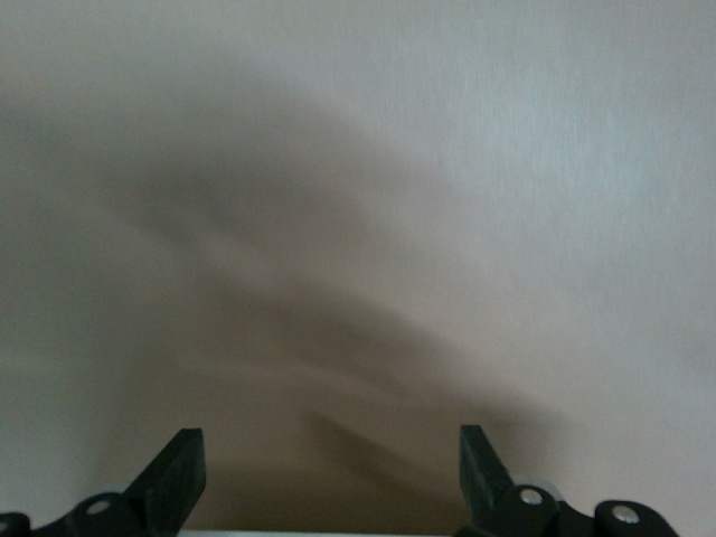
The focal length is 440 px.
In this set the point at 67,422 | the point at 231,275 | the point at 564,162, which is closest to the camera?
the point at 564,162

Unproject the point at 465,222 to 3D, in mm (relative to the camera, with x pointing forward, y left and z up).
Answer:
(175, -42, 21)

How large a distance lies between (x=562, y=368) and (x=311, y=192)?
0.438 feet

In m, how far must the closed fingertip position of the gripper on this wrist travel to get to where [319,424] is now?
0.046

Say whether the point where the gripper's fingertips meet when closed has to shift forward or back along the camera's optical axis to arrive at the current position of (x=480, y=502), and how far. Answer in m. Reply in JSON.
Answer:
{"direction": "back", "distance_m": 0.043}

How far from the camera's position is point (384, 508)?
0.221 meters

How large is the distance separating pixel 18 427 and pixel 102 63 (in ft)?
0.602

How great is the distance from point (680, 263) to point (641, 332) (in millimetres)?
33

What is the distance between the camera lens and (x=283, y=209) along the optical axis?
0.583 ft

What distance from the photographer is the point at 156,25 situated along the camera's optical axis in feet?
0.524

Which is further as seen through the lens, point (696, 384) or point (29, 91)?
point (696, 384)

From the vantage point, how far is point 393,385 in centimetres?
19.9

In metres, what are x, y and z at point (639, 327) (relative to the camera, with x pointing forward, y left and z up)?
(0.184, -0.119, -0.023)

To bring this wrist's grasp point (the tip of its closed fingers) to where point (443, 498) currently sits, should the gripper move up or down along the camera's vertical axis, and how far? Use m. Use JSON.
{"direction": "down", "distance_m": 0.051}

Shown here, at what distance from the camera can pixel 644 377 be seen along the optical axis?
19.1 cm

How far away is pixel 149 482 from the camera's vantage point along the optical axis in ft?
0.379

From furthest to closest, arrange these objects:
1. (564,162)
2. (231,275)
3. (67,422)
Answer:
(67,422)
(231,275)
(564,162)

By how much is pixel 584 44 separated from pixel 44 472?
0.318 m

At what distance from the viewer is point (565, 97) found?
159 millimetres

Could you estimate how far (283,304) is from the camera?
19.0 centimetres

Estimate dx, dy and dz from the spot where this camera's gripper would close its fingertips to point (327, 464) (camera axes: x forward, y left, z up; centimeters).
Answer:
(5.0, 0.7, -3.3)

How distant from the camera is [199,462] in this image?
14.7 centimetres

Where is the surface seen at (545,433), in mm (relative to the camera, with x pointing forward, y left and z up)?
(202, -86, -75)

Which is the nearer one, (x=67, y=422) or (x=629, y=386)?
(x=629, y=386)

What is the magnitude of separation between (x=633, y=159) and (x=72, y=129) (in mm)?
221

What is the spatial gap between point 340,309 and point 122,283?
98 millimetres

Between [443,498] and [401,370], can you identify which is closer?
[401,370]
